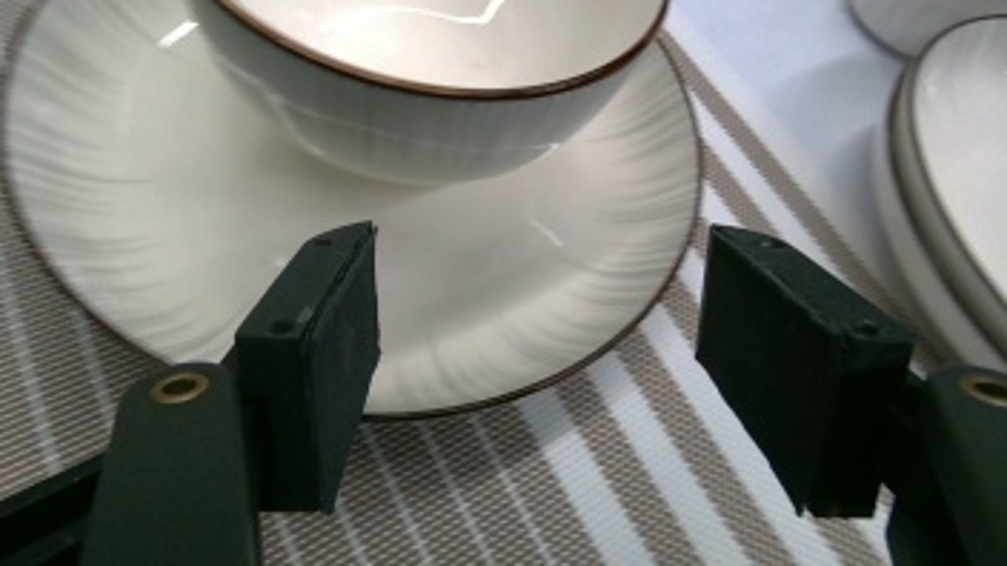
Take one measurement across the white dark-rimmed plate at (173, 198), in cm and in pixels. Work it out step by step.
Actual size ≈ 16.4 cm
Edges: (3, 103), (674, 271)
Size in pixels = √((674 - 3)² + (271 - 103)²) = 692 px
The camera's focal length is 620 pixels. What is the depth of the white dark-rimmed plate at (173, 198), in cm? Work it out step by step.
Distance from the camera = focal length × actual size / size in pixels = 620 × 16.4 / 692 = 14.7 cm
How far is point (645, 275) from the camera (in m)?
0.16
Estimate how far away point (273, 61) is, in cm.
11.6
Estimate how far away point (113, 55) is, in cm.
17.1
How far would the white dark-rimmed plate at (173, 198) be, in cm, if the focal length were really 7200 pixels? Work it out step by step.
Distance from the camera = focal length × actual size / size in pixels = 7200 × 16.4 / 692 = 170.6 cm
